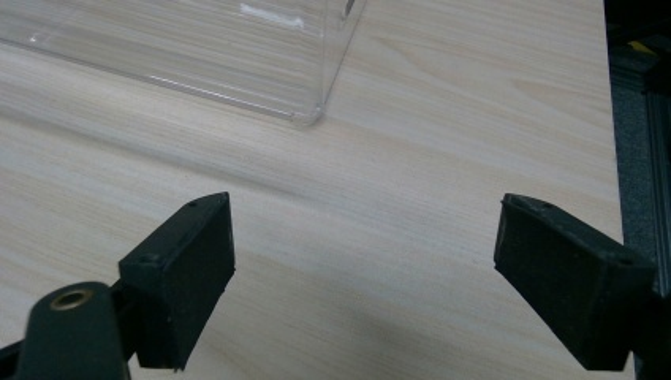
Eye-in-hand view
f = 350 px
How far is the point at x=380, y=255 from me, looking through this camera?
approx. 0.151 m

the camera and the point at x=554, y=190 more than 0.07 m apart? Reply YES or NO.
YES

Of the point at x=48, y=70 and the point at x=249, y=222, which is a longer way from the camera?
the point at x=48, y=70

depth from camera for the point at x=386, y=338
approx. 0.136 m

